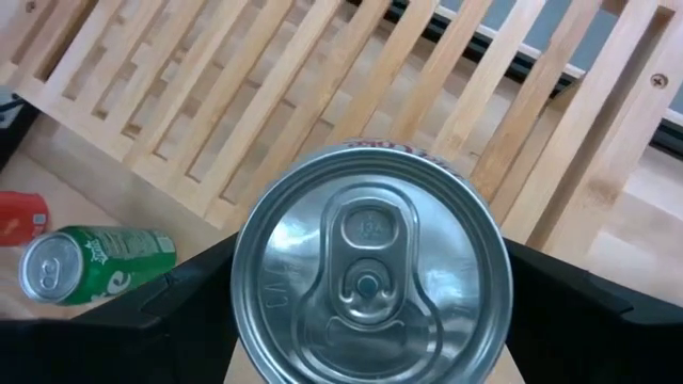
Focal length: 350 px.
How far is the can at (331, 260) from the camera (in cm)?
7.0
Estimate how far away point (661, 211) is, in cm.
33.2
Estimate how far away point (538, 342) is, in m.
0.077
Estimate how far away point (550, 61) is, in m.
0.195
